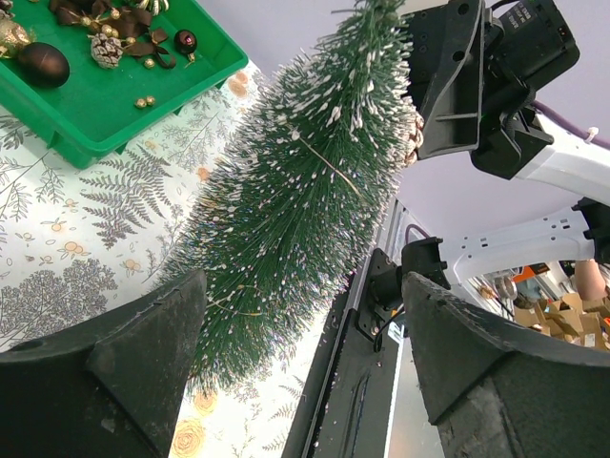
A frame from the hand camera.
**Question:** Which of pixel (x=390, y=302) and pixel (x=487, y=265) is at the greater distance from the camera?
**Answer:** Pixel (x=390, y=302)

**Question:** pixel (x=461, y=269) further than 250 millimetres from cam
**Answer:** Yes

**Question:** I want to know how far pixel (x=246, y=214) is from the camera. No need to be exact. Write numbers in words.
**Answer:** One hundred sixty-three millimetres

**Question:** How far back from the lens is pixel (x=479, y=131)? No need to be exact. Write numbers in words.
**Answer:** Three hundred sixty-two millimetres

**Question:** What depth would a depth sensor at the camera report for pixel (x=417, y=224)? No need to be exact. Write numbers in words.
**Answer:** Nine hundred thirty-five millimetres

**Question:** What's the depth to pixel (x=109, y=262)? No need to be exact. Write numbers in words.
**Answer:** Three hundred ninety-eight millimetres

